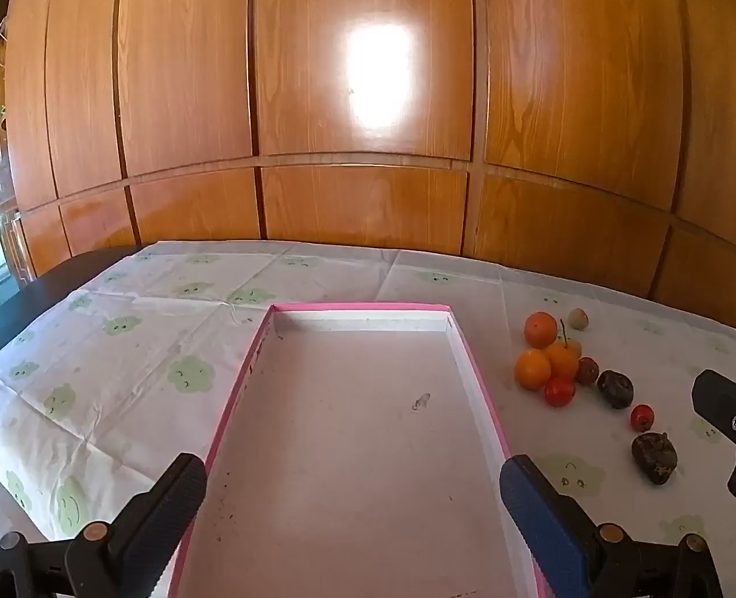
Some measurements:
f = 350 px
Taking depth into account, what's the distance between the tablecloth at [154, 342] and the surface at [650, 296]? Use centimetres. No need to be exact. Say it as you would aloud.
Eighty centimetres
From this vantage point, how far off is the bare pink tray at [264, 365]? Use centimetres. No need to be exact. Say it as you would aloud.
Thirty-one centimetres
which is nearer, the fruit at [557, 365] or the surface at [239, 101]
The fruit at [557, 365]
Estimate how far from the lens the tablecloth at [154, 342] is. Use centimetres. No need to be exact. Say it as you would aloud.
Thirty-five centimetres
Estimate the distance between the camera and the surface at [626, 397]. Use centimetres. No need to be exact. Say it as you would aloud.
Twenty-six centimetres
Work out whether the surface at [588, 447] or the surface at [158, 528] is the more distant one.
The surface at [588, 447]
